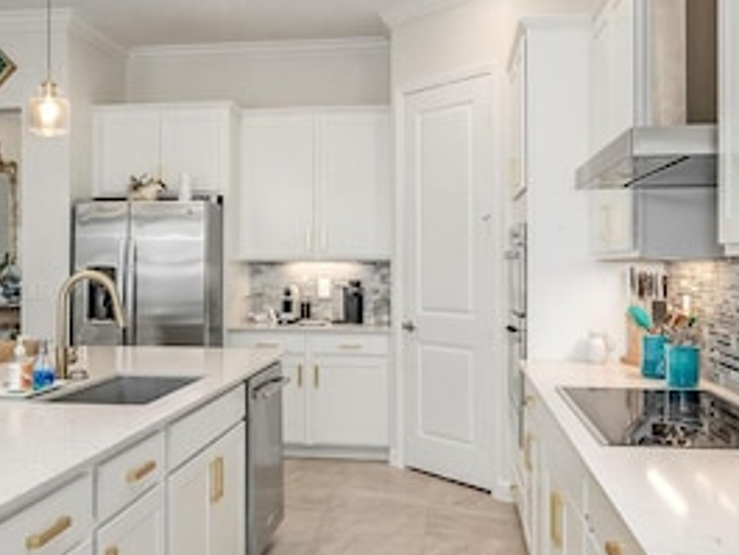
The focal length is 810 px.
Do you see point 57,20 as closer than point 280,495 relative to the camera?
No

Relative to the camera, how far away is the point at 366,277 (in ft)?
18.9

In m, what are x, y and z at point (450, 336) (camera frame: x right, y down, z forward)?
(0.46, 0.34, 4.72)

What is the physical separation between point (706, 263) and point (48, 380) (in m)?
2.32

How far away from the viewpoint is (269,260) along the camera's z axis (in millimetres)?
5606

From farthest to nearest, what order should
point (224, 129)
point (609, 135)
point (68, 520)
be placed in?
point (224, 129) → point (609, 135) → point (68, 520)

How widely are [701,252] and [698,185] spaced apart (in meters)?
0.21

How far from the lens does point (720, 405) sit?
8.22 ft

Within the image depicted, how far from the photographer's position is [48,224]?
5.11 m

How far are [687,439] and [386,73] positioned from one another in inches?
169

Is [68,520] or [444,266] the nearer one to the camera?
[68,520]

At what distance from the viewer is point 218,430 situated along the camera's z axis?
2.76 meters

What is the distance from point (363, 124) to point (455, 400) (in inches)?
77.9

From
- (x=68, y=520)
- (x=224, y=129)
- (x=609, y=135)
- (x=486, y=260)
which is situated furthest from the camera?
(x=224, y=129)

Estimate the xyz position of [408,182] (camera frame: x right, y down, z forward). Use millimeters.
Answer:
(233, -589, 5010)

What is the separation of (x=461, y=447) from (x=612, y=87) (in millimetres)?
2365

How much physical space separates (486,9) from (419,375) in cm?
217

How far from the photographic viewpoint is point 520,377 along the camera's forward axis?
371 cm

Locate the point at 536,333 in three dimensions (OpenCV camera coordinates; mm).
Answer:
(752, 252, 3692)

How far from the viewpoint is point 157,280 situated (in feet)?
16.7

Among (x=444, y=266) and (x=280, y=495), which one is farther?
(x=444, y=266)

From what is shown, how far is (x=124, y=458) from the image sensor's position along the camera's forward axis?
1.97 metres

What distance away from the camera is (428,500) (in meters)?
4.39
